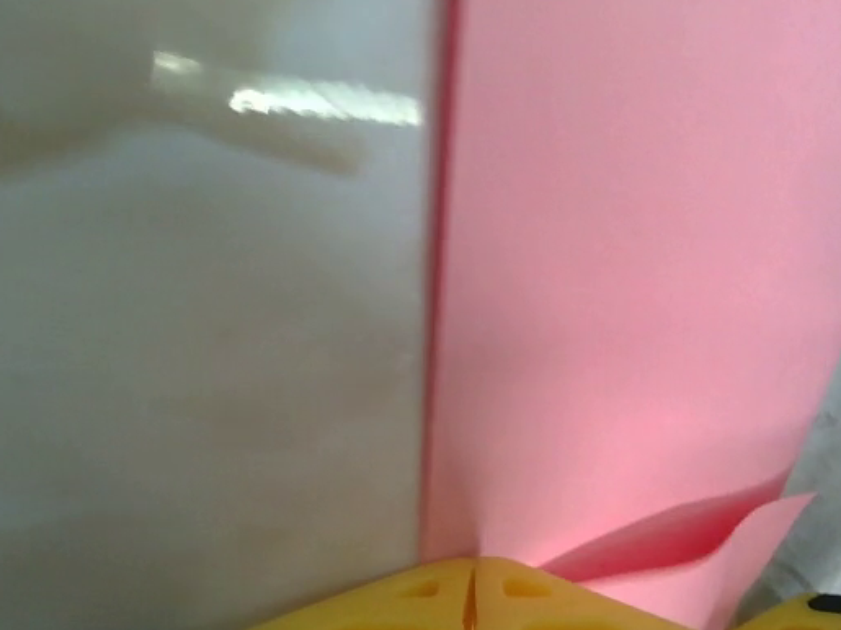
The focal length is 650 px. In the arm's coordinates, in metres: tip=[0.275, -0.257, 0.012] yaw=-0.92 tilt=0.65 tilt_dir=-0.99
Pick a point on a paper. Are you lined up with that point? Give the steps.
Paper: pixel (693, 131)
Where the gripper would land if it went straight down: (467, 583)
Offset right in the image ~ 0.034 m
Offset up in the image ~ 0.061 m
Image right, in the arm's axes = (cos(yaw), sin(yaw)) = (cos(-0.92), sin(-0.92)) = (0.606, -0.796)
Image up, in the arm's axes = (-sin(yaw), cos(yaw)) = (0.796, 0.606)
Move = offset right * image right + offset up * image up = 0.034 * (0.606, -0.796) + 0.061 * (0.796, 0.606) = (0.069, 0.010) m
New position = tip + move = (0.275, -0.257) + (0.069, 0.010) = (0.344, -0.247) m
Length of the move = sqrt(0.069**2 + 0.010**2) = 0.070 m
Lined up (within 0.02 m)? 0.070 >= 0.02, so no
